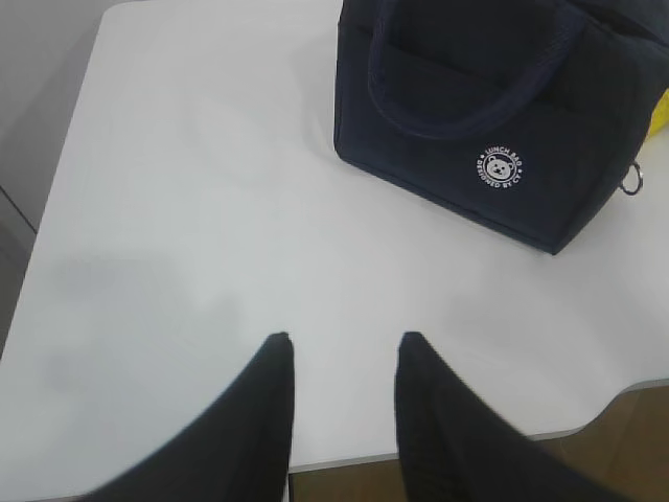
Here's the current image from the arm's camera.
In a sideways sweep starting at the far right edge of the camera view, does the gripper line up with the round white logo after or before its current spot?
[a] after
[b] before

b

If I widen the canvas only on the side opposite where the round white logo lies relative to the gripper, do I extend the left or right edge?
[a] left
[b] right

a

